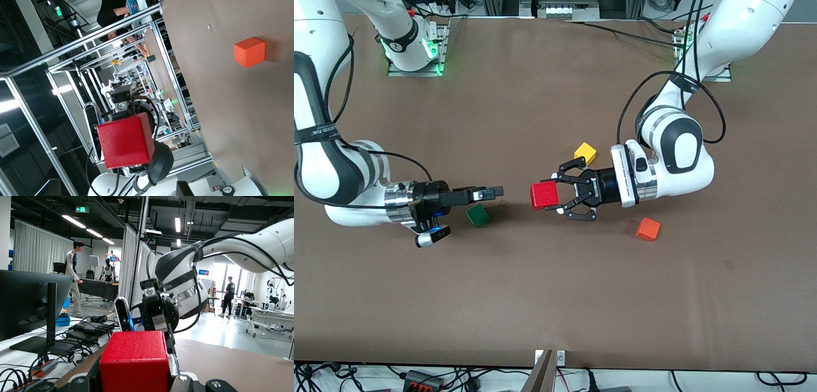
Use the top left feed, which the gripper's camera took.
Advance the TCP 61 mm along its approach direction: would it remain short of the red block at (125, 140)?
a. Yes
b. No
a.
